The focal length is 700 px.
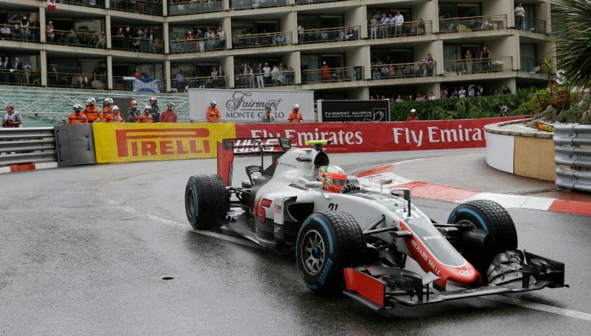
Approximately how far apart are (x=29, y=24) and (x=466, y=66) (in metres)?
28.9

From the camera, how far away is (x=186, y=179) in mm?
15547

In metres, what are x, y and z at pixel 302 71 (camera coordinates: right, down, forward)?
(0.51, -6.77, 49.03)

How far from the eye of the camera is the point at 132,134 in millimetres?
22328

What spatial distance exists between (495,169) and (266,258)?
9.69m

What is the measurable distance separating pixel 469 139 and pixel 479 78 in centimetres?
1997

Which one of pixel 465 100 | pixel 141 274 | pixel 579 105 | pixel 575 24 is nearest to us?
pixel 141 274

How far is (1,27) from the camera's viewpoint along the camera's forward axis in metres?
43.2

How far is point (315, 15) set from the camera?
51.0 m

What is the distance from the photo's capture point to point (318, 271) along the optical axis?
598 cm

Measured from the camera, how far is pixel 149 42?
49094 millimetres

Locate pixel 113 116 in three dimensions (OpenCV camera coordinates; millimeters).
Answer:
(-6031, -1709, 23078)

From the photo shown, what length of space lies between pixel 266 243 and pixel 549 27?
48.6 meters

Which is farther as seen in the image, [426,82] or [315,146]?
[426,82]

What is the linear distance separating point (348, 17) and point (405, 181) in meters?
37.7

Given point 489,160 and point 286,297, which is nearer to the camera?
point 286,297

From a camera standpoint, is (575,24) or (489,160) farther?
(489,160)

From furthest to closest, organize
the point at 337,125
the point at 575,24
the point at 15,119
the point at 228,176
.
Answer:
the point at 337,125 → the point at 15,119 → the point at 575,24 → the point at 228,176

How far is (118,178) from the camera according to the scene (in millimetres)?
15969

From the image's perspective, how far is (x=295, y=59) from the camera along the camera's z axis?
48406mm

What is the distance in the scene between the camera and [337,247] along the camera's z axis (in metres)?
5.69

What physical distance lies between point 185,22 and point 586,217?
44490 mm

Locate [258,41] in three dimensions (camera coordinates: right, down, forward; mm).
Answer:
(-2554, -8871, 48656)
